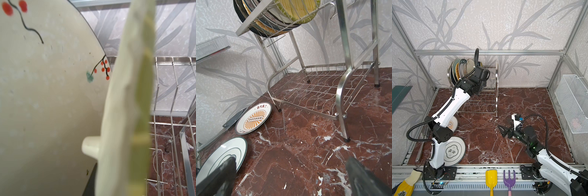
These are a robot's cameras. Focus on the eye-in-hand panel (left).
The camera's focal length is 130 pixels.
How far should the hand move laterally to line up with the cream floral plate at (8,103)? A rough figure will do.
Best guess: 6cm to the left.
